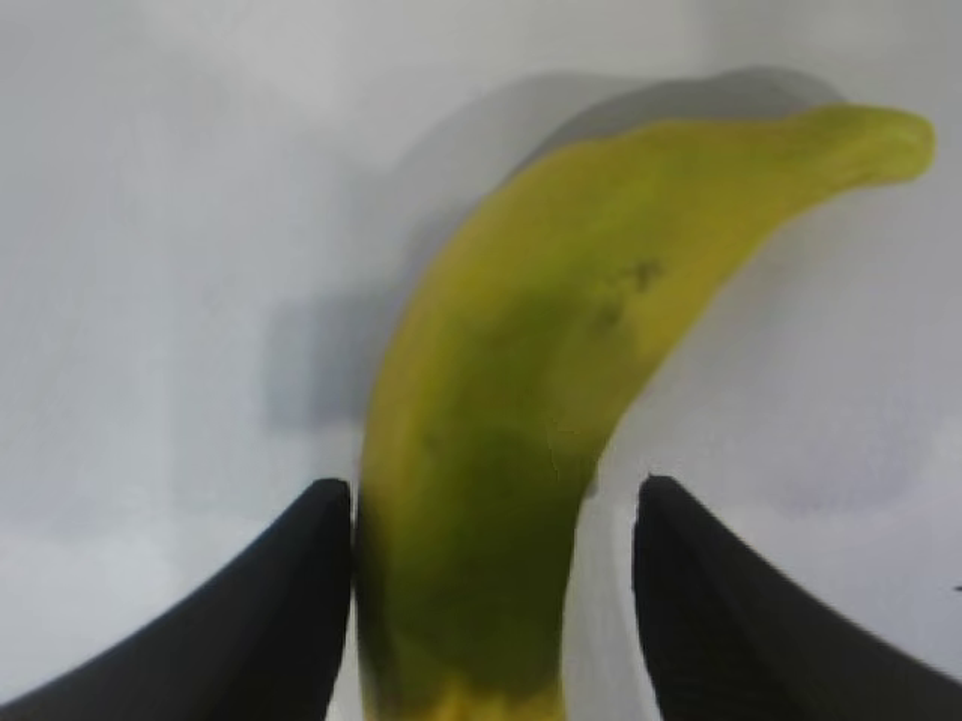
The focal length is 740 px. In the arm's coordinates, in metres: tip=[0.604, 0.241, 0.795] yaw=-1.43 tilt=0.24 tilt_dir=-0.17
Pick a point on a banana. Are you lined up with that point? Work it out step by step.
Banana: at (543, 319)
Going straight down, the gripper lands at: (494, 530)
Error right in the image: about 0.004 m
Error up in the image: about 0.038 m
Image right, in the arm's axes = (cos(yaw), sin(yaw)) = (cos(-1.43), sin(-1.43)) = (0.140, -0.990)
Image up, in the arm's axes = (-sin(yaw), cos(yaw)) = (0.990, 0.140)
Move = error right * image right + error up * image up = 0.004 * (0.140, -0.990) + 0.038 * (0.990, 0.140) = (0.038, 0.001) m
Target = tip + move = (0.604, 0.241) + (0.038, 0.001) = (0.642, 0.242) m
Length of the move = sqrt(0.038^2 + 0.001^2) = 0.038 m
Lined up (within 0.02 m)? 0.038 >= 0.02, so no
